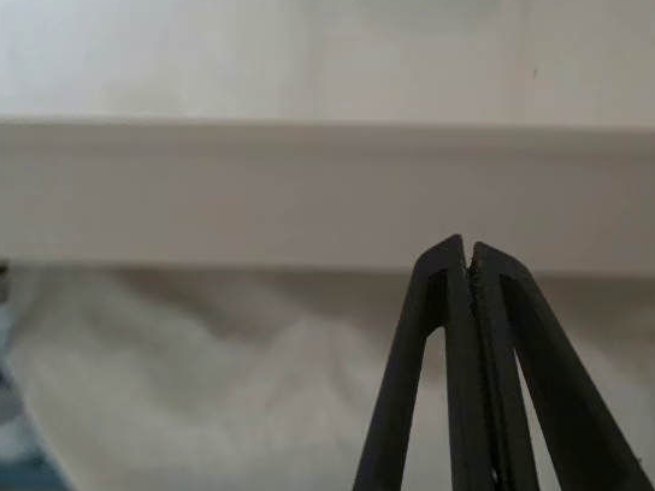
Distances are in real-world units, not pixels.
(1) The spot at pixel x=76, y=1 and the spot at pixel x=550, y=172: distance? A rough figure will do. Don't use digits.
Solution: thirty-three centimetres
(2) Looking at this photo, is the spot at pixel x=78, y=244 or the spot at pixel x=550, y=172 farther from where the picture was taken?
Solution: the spot at pixel x=78, y=244
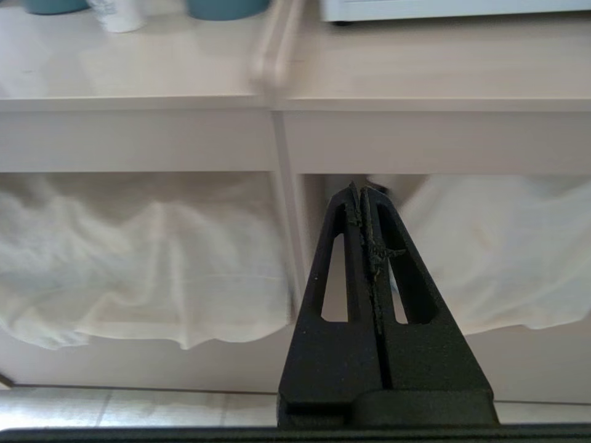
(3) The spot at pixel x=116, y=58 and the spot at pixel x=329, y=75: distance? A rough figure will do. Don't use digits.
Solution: twenty-four centimetres
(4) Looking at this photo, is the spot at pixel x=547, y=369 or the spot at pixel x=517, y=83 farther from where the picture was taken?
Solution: the spot at pixel x=547, y=369
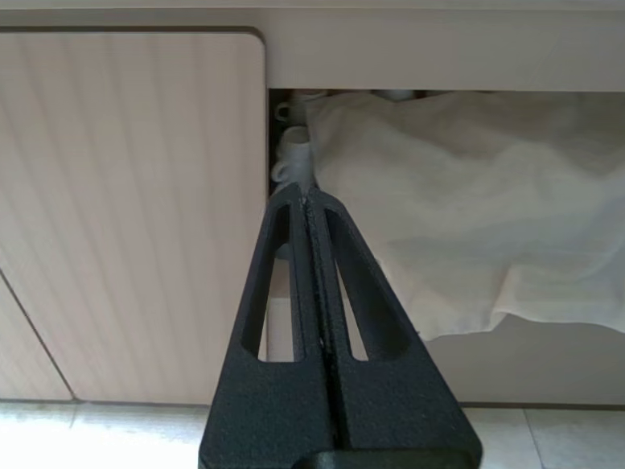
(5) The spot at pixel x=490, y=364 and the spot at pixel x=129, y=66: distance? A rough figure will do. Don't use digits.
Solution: eighty-three centimetres
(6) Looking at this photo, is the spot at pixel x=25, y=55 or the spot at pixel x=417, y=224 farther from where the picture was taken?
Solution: the spot at pixel x=417, y=224
